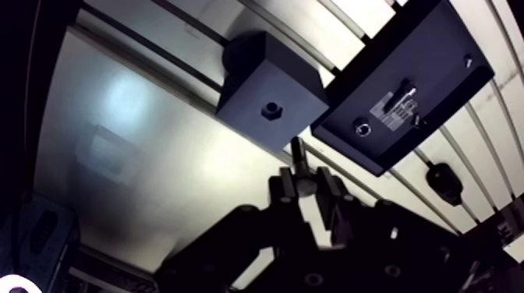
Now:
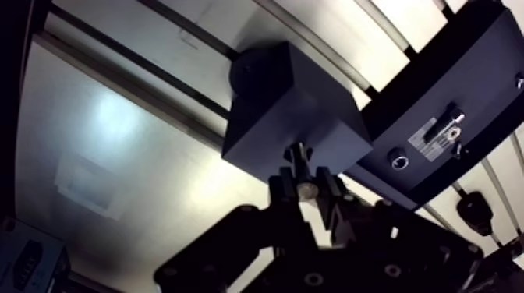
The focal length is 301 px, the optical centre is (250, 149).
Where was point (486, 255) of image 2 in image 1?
[464, 231]
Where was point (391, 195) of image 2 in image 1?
[360, 159]
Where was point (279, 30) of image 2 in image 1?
[260, 23]
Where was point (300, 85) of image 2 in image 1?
[270, 61]
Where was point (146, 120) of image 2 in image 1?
[157, 94]
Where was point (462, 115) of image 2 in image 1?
[414, 89]
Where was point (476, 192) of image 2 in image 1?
[443, 163]
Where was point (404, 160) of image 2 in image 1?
[367, 128]
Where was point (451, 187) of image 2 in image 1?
[418, 157]
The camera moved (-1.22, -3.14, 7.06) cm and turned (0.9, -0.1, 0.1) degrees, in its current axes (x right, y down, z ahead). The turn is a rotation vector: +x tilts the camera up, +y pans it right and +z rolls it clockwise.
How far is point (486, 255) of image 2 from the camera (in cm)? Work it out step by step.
Same point in image 1: (464, 231)
Lens distortion: too large to triangulate
Estimated depth ≈ 44.6 cm
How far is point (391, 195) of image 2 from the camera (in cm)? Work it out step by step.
Same point in image 1: (360, 159)
Lens distortion: too large to triangulate
Estimated depth ≈ 28.1 cm
